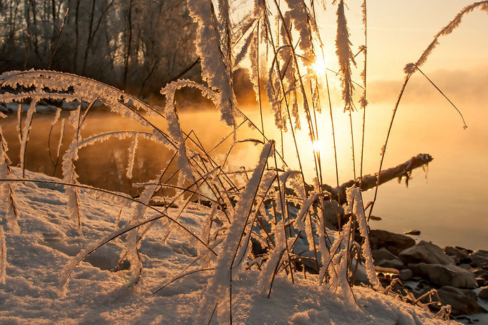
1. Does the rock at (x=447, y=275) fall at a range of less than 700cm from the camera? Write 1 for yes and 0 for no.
1
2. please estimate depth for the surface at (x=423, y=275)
339.2cm.
